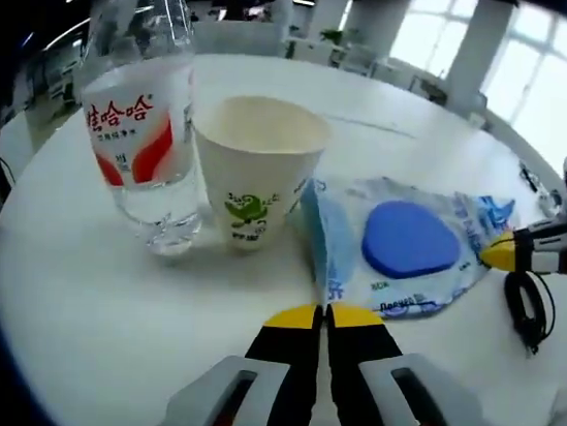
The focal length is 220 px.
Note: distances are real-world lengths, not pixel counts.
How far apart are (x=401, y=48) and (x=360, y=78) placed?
12.371ft

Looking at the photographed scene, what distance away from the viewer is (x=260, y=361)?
0.207 ft

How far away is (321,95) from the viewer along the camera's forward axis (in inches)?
16.29

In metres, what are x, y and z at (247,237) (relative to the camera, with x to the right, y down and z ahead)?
(-0.022, 0.014, 0.130)

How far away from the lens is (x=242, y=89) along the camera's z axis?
0.370m

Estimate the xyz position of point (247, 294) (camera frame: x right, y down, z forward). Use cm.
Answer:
(-2.3, 4.9, 12.7)

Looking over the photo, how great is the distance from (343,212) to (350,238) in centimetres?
2.3

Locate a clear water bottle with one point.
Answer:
(139,112)

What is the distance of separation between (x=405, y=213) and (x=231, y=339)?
172 millimetres

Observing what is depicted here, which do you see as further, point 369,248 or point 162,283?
point 369,248

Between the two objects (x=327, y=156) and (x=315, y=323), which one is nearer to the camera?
(x=315, y=323)

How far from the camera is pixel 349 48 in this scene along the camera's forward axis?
2.215 metres

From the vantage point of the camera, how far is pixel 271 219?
0.120 m

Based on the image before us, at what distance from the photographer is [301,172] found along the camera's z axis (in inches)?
3.85

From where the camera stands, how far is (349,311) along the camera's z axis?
0.315ft

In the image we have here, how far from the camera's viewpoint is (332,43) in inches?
99.98

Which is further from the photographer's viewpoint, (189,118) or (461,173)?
(461,173)

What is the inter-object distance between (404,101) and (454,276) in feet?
2.222

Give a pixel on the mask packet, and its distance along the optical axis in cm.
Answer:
(409, 251), 14.9 cm

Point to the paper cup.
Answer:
[258, 179]
